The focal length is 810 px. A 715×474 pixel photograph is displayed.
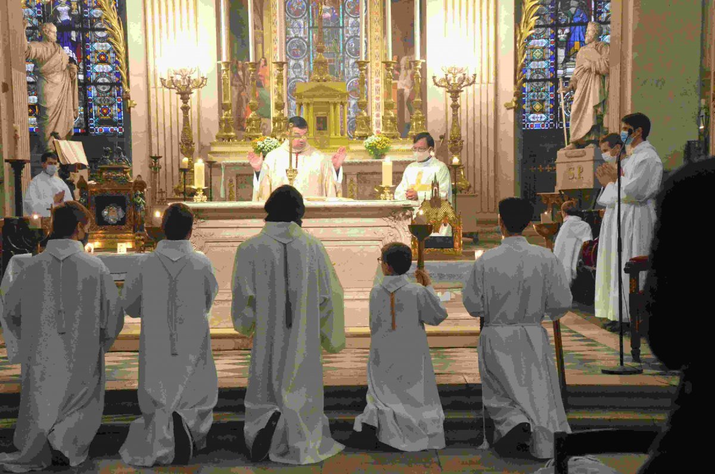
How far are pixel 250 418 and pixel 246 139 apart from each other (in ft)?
33.4

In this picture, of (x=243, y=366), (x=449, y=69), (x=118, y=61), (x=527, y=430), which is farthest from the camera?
(x=118, y=61)

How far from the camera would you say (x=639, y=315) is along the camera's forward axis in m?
6.59

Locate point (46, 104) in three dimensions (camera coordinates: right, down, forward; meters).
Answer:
(-5.97, -2.54, 15.57)

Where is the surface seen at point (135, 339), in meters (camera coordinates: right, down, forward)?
(-2.04, 0.94, 7.46)

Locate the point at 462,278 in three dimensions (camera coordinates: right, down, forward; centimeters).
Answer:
(98, 39, 759)

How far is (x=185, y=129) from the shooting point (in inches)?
543

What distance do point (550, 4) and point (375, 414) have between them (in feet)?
51.8

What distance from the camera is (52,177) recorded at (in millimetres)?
11297

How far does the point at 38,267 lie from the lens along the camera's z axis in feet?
15.5

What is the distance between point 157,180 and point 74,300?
10012mm

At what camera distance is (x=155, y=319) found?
476 cm

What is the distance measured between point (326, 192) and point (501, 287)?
16.8 feet

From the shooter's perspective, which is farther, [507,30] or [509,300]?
[507,30]

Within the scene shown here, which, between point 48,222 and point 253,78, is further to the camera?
point 253,78

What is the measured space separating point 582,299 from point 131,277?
658 centimetres

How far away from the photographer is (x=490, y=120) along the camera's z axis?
15.2 metres

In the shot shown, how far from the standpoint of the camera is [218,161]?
14.1 metres

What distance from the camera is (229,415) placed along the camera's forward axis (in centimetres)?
535

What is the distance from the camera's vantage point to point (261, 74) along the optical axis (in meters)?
15.4

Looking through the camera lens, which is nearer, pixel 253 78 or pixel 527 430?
pixel 527 430

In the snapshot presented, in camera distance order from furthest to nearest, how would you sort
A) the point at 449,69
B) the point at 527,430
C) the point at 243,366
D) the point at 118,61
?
the point at 118,61, the point at 449,69, the point at 243,366, the point at 527,430

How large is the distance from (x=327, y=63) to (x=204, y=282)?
951 centimetres
